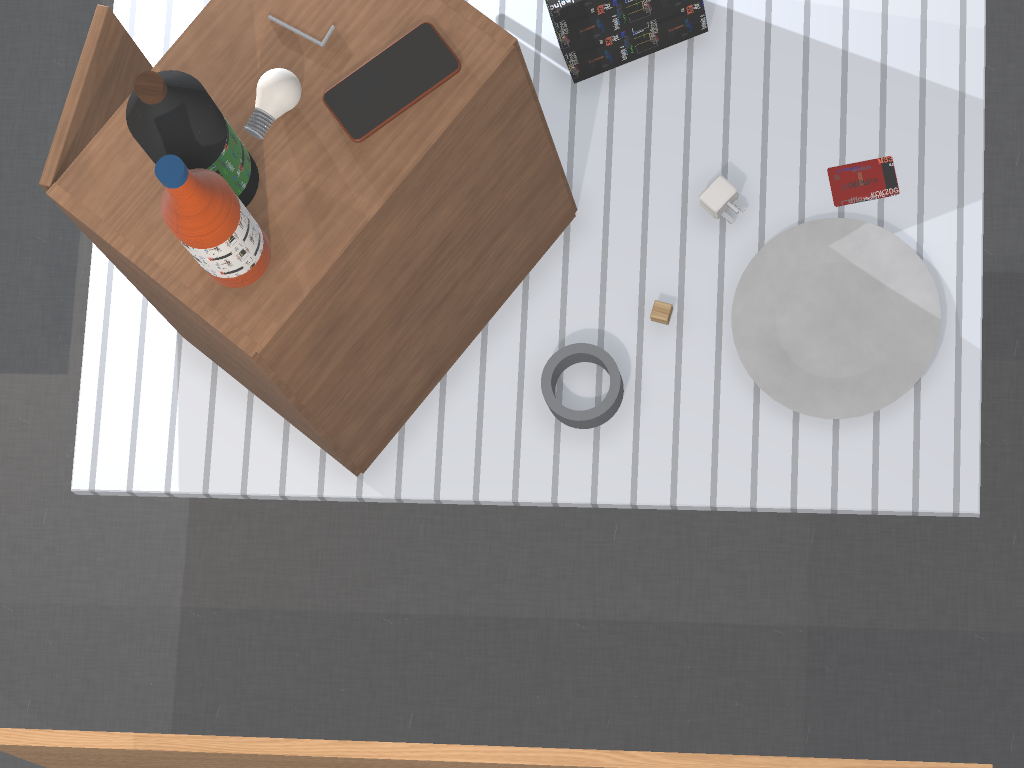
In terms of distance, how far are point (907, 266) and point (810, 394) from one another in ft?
0.684

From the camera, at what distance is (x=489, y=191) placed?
3.331m

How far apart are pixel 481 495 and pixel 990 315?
1.241m

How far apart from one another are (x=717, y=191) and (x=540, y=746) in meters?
1.182

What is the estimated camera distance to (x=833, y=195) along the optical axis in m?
3.655

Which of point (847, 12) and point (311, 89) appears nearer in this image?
point (311, 89)

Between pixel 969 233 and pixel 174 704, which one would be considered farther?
pixel 174 704

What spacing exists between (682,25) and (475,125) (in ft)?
2.049

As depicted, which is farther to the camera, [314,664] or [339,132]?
[314,664]

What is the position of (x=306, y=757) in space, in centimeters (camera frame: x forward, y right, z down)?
(334.3, -24.4, 44.4)

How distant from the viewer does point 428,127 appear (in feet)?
10.079

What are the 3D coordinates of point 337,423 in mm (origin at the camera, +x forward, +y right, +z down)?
(3421, -212, 48)

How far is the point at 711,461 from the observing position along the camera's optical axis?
11.787 feet

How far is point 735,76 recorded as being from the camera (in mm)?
3711

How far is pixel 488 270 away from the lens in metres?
3.529

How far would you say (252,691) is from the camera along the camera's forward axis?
4536 mm

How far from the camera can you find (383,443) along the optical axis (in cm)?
363.5

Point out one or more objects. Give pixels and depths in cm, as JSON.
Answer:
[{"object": "hex key", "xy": [303, 34], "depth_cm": 311.3}, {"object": "block", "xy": [661, 312], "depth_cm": 362.4}]
